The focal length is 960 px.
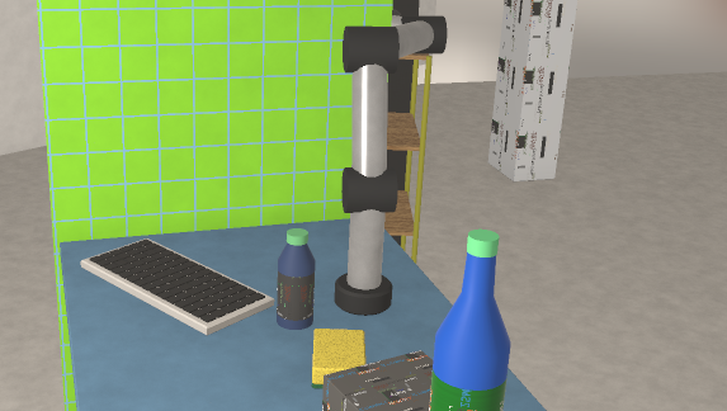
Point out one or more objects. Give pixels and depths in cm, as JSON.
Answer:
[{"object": "box", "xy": [381, 409], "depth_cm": 107.9}, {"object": "bottle", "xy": [296, 282], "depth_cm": 133.3}, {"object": "keyboard", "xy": [178, 286], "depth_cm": 143.3}]

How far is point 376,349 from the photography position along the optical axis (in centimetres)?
132.3

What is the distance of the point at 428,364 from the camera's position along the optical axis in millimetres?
1174

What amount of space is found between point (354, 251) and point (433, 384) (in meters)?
0.428

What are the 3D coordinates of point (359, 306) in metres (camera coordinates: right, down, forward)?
(-0.006, 0.146, 1.402)

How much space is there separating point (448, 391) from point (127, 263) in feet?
2.292

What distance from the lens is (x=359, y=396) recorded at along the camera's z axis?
110.1 centimetres

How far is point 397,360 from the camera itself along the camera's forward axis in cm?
117.8

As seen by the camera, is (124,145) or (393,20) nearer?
(124,145)

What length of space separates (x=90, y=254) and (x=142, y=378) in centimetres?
39.7

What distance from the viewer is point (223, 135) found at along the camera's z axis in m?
1.619

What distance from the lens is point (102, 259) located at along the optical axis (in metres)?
1.503

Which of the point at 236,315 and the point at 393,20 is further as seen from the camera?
the point at 393,20

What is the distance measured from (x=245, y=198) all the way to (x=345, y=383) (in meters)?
0.620

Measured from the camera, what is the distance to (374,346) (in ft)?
4.361

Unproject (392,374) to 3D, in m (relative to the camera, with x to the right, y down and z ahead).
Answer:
(0.034, 0.201, 1.148)

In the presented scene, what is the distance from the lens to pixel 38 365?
109.22 inches
